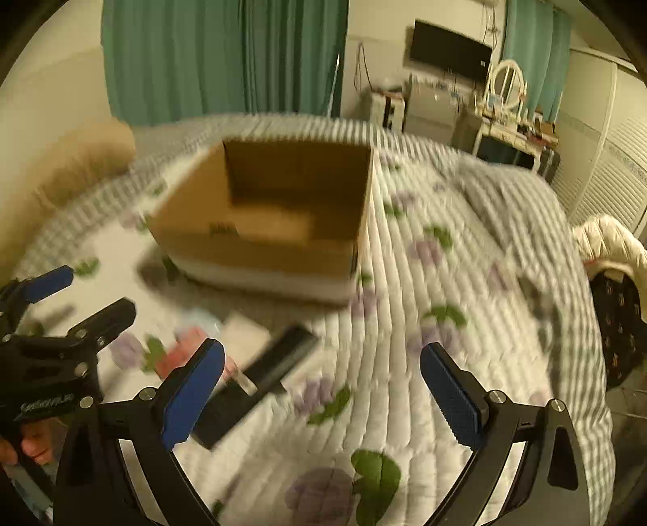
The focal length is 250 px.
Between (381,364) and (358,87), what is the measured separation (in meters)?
2.330

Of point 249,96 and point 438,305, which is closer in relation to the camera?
point 438,305

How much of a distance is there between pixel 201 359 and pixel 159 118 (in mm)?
1568

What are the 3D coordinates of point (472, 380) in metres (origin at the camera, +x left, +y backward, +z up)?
(-0.054, -0.073, -0.040)

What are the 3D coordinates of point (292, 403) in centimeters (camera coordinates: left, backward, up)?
(2.9, -21.2, -12.4)

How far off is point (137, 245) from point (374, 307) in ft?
1.078

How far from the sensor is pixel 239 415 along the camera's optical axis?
17.5cm

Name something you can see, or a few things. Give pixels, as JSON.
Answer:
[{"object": "white jacket", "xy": [610, 242]}]

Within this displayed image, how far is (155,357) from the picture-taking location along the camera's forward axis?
0.211m

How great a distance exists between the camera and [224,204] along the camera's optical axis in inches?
14.05

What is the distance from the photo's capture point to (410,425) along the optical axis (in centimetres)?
12.9

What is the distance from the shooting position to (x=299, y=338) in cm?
22.5

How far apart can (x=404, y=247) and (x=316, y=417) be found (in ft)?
0.743

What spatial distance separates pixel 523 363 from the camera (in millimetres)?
131

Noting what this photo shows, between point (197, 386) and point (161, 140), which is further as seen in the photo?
point (161, 140)

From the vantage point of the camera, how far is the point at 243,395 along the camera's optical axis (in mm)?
184

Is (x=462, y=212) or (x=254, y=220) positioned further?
(x=254, y=220)

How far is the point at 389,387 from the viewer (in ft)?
0.545
